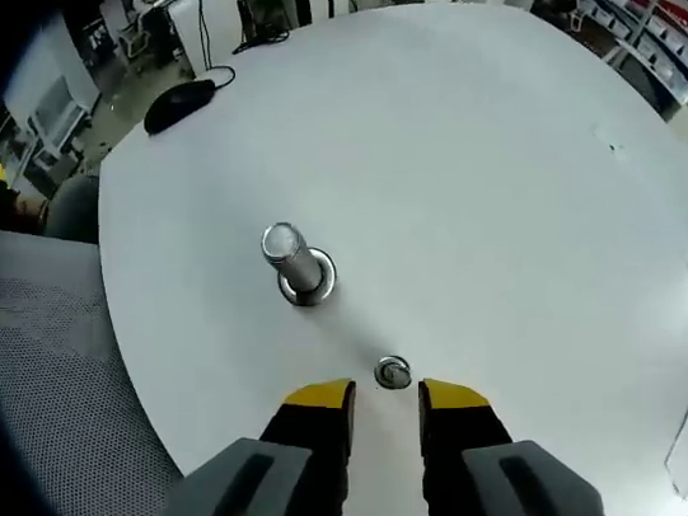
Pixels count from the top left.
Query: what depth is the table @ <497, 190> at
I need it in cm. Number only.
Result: 20.5
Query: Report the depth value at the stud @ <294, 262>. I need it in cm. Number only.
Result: 12.8
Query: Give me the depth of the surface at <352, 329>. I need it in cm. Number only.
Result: 17.6
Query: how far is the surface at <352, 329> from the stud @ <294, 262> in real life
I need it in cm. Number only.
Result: 7.3
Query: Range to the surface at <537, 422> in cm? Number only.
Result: 13.4
